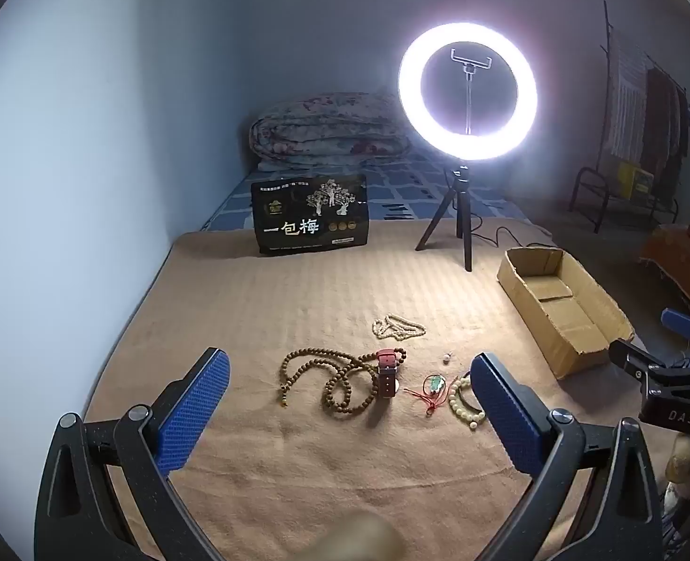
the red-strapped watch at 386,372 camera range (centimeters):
31
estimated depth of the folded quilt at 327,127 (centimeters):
110
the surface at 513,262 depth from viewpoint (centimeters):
49
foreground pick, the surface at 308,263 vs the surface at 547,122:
surface at 308,263
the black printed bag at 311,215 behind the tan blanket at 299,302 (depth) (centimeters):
9
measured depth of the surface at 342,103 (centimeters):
107
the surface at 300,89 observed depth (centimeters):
126
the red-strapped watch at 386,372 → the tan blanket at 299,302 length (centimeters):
22
